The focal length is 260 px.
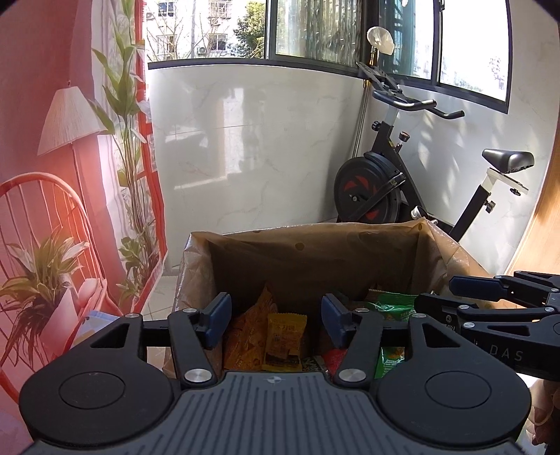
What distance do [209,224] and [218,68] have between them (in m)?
0.779

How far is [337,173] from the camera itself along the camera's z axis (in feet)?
4.938

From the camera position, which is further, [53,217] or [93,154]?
[93,154]

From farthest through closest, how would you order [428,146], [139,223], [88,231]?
[428,146] → [139,223] → [88,231]

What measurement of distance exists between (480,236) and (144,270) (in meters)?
1.375

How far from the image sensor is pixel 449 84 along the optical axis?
1047 millimetres

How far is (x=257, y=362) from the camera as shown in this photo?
0.890ft

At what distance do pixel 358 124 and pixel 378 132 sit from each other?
1.220 ft

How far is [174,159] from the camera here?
1065 mm

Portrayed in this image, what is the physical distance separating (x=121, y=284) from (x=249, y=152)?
2.892 ft

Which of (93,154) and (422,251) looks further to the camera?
(93,154)

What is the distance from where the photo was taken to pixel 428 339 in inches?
3.12

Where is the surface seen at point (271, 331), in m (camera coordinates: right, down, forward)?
(-0.005, 0.108, 0.294)

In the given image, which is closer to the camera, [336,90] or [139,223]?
[139,223]

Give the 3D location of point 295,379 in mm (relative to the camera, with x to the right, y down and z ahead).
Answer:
(5, 36, 60)

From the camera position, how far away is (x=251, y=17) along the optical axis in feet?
3.217

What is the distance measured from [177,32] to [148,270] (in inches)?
41.71

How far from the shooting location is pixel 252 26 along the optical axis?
1014 millimetres

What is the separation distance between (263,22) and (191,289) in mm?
1433

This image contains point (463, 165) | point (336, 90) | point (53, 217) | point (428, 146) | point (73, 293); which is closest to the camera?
point (53, 217)

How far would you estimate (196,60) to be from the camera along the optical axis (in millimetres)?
914

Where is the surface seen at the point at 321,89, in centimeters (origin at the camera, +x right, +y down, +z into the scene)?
(25.6, -82.9, 127.0)

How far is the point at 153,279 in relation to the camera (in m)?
0.914
